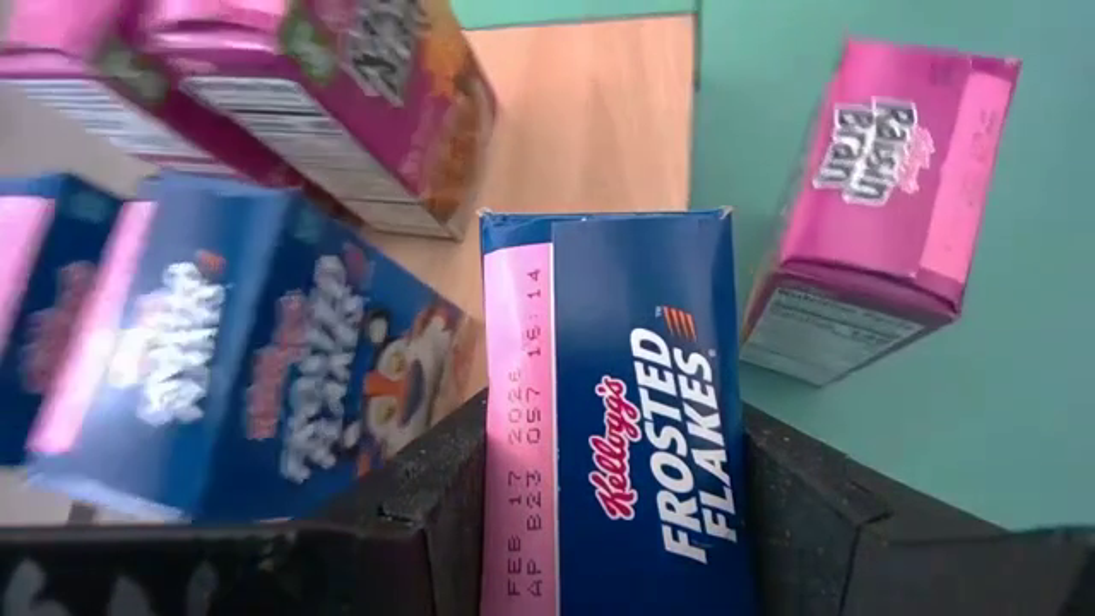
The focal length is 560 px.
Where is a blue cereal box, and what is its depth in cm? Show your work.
Pixel: (618, 533)
Edge pixels: (488, 413), (739, 413)
Size in pixels = 739 - 488 = 251 px
Real size ≈ 3.7 cm
Depth = focal length × real size / size in pixels = 560 × 3.7 / 251 = 8.3 cm
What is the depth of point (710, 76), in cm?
28.2
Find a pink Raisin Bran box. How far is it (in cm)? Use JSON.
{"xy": [861, 284], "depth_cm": 12.8}
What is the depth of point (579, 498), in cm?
7.6
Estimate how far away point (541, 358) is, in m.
0.081
